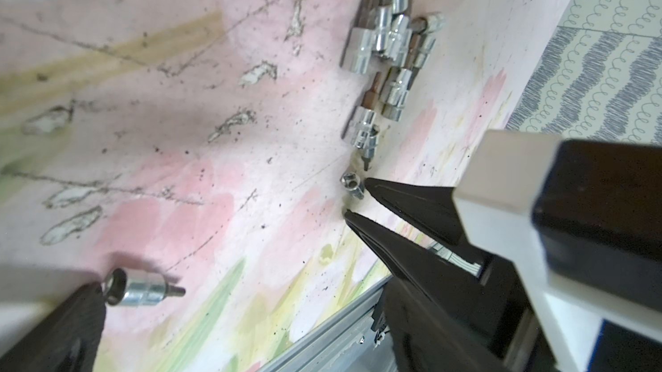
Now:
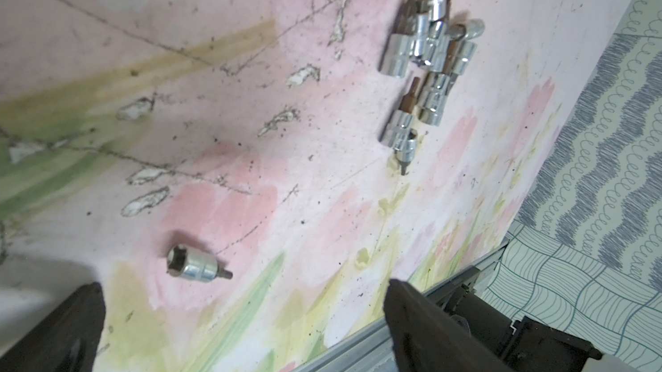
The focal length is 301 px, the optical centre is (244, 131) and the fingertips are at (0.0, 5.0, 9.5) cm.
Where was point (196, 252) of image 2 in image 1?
[139, 274]
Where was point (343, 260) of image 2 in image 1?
[307, 258]
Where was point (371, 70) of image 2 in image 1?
[333, 66]
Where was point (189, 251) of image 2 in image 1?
[130, 275]
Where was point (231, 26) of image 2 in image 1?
[168, 18]
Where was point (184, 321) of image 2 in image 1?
[133, 345]
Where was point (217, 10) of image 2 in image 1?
[148, 0]
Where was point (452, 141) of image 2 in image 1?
[413, 134]
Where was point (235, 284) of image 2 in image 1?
[190, 298]
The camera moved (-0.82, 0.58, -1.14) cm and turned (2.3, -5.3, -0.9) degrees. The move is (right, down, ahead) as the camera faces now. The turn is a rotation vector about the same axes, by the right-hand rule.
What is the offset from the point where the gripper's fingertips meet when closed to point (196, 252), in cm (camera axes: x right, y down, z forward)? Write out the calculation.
Match in image 1: (139, 274)
Lens distortion: small
Corrected for the turn = (139, 274) rotated by (-2.3, 5.3, 0.9) degrees = (165, 283)
Shift in x = 165 − 196 = -31 px
Pixels from centre = 165 − 244 = -79 px
Depth = (focal length × move right − pixels from centre × move ahead) / shift = (301 × (-0.82) − (-79) × (-1.14)) / (-31) = (-246.82 − 90.06) / (-31) = -336.88 / (-31) = 10.9 cm
Right of the camera ≈ -1.7 cm
Down from the camera ≈ 4.1 cm
From the fingertips = (right, down, depth) − fingertips = (-1.7, 4.1, 10.9) − (0.0, 5.0, 9.5) = (-1.7, -0.9, 1.4) cm
Would the fingertips close on that exact spot? no
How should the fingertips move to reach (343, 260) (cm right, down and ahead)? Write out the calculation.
Match in image 1: (307, 258)
Lens distortion: small
Corrected for the turn = (307, 258) rotated by (-2.3, 5.3, 0.9) degrees = (336, 277)
Shift in y = 277 − 260 = 17 px
Pixels from centre = 277 − 131 = 146 px
Depth = (focal length × move down − pixels from centre × move ahead) / shift = (301 × 0.58 − 146 × (-1.14)) / 17 = (174.58 − (-166.44)) / 17 = 341.02 / 17 = 20.1 cm
Right of the camera ≈ 6.6 cm
Down from the camera ≈ 8.1 cm
From the fingertips = (right, down, depth) − fingertips = (6.6, 8.1, 20.1) − (0.0, 5.0, 9.5) = (6.6, 3.1, 10.6) cm
Would the fingertips close on that exact spot? no
